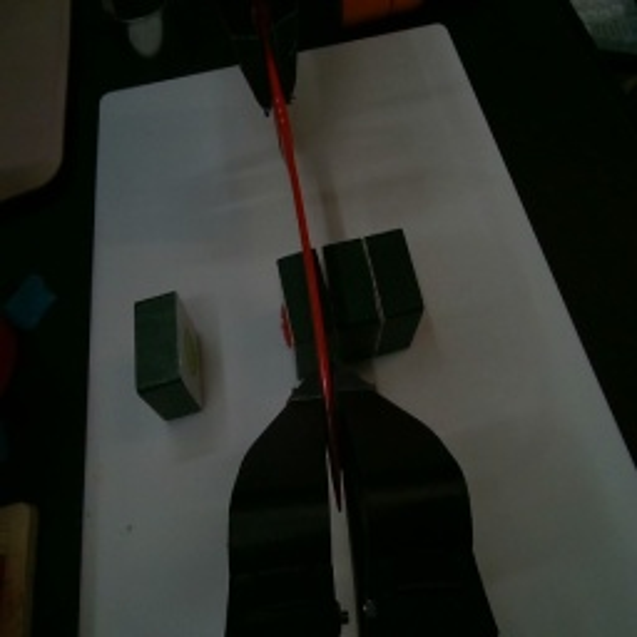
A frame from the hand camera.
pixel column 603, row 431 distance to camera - 7.9 in
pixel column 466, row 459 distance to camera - 7.8 in
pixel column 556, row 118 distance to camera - 11.1 in
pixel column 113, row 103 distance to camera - 11.7 in
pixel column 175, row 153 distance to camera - 11.0 in
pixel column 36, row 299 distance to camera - 9.5 in
